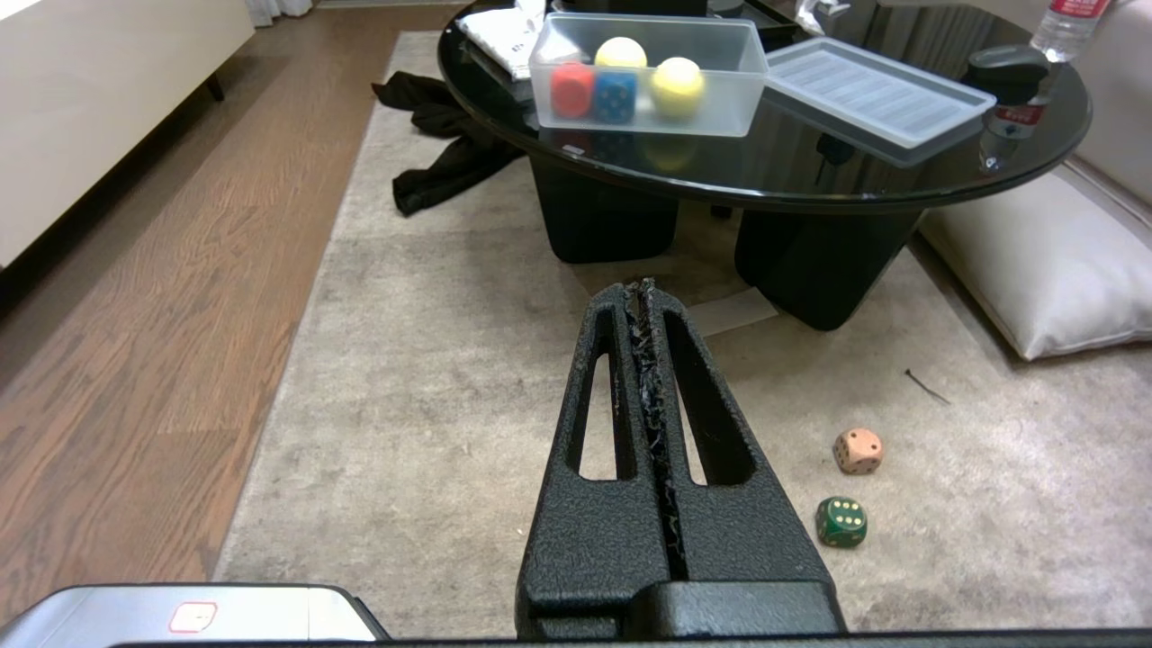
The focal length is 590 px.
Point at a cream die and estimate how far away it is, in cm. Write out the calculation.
Pixel: (857, 452)
Edge pixels: (854, 428), (863, 475)
Apparent size = sqrt((863 - 854)**2 + (475 - 428)**2) = 48 px
True size ~ 6.6 cm
Depth = focal length * true size / apparent size = 590 * 6.6 / 48 = 81.1 cm
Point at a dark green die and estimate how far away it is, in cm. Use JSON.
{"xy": [841, 523], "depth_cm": 71.6}
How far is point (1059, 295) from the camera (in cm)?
92.1
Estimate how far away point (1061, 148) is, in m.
0.632
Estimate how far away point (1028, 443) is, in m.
0.858
